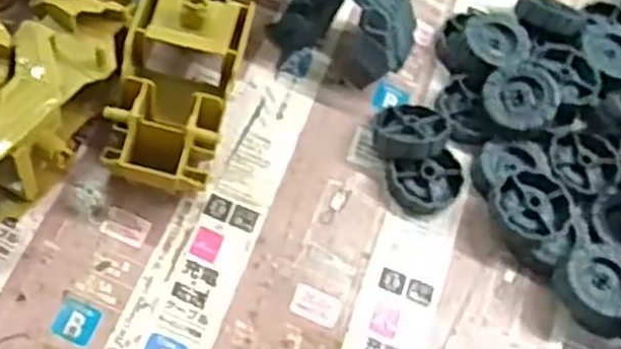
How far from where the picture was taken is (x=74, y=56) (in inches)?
15.41

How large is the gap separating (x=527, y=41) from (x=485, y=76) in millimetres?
37

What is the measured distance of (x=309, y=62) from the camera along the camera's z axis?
469 mm

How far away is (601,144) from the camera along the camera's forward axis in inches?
19.02

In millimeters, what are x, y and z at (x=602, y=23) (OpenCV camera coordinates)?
(165, -86, 507)

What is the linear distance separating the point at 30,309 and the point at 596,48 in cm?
34.8

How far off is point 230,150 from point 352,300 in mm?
102

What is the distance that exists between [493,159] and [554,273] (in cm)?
6.8

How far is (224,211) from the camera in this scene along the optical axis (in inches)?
16.19

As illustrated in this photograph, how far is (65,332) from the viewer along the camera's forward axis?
360 millimetres

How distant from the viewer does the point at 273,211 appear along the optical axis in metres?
0.418

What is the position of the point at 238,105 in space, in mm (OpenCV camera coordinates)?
(-41, -38, 444)

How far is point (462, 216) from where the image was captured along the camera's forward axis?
444mm

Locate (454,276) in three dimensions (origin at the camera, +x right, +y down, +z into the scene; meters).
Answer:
(0.071, 0.053, 0.426)

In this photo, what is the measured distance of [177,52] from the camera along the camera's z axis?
44.9 centimetres

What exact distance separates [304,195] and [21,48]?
0.536ft

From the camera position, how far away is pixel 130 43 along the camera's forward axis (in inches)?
15.48
